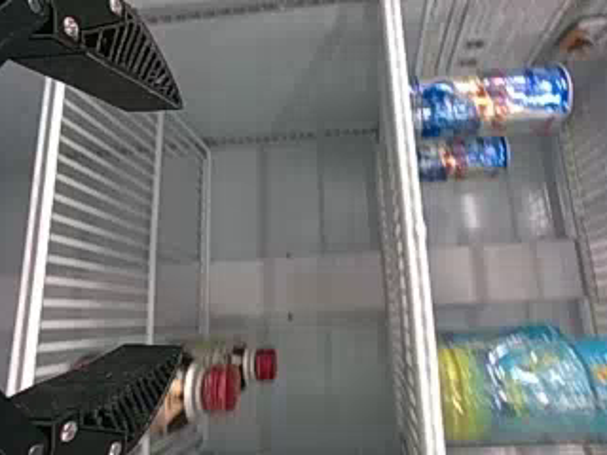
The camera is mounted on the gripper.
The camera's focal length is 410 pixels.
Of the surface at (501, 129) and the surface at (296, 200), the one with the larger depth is the surface at (296, 200).
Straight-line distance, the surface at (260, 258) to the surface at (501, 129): 41.3 cm.
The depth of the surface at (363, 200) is 65.6 cm.
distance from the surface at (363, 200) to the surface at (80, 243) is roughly 41.0 cm
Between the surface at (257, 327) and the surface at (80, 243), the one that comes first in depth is the surface at (80, 243).
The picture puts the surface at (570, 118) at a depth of 58.2 cm.
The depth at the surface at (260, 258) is 64.8 cm.
